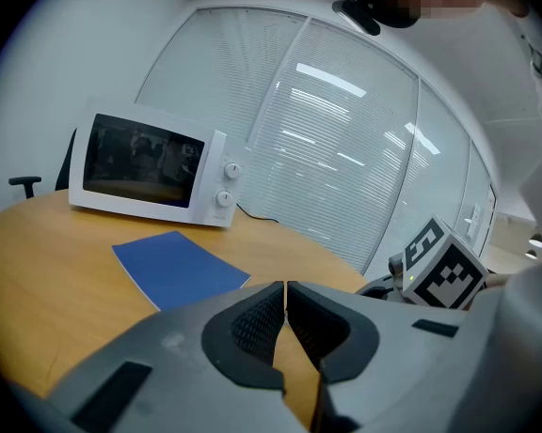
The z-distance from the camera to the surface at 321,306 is 67 mm.
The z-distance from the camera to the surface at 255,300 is 76 mm.
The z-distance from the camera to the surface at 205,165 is 297 mm.
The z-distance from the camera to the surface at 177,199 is 307 mm.
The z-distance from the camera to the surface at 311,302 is 75 mm.
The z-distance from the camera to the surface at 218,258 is 272 mm.
